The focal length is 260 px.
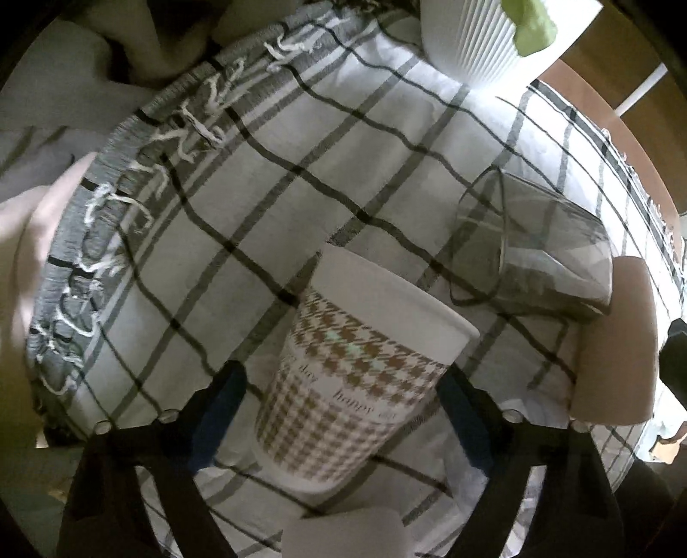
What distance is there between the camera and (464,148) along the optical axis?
5.95 inches

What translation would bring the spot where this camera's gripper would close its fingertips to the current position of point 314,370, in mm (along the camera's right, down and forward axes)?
(-8, -9, -48)

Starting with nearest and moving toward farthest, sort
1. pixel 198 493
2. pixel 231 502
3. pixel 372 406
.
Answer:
pixel 198 493
pixel 372 406
pixel 231 502

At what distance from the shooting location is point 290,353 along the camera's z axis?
0.093m

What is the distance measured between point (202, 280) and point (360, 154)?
12.5 centimetres

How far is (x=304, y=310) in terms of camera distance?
0.093 meters

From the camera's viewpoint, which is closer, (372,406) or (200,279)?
(372,406)

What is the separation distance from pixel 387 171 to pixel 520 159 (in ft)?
0.370

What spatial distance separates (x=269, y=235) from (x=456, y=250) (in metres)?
0.108

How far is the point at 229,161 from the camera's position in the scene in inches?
6.00

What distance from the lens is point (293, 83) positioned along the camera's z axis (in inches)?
6.18

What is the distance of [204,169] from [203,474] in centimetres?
21.2

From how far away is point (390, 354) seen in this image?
75mm

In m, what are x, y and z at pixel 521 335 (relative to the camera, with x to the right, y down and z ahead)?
(0.114, 0.028, 0.137)

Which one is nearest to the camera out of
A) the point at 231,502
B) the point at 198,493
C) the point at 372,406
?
the point at 198,493

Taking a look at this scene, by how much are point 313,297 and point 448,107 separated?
18.4 centimetres

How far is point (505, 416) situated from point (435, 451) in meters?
0.087

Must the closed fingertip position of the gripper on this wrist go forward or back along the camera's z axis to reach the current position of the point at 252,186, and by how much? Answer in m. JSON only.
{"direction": "forward", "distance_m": 0.020}

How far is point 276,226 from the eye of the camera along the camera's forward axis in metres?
0.147

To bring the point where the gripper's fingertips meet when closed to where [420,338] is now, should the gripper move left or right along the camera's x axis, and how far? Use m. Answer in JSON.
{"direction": "right", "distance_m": 0.024}

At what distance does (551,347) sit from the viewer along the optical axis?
13.5 cm

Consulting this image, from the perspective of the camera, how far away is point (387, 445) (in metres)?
0.133

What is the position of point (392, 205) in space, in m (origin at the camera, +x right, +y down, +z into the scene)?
(0.030, -0.049, 0.147)

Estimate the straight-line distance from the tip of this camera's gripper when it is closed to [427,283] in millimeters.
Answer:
63

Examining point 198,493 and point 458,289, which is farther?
point 458,289

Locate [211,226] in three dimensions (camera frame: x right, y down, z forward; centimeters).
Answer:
(-8.1, -4.0, 14.8)
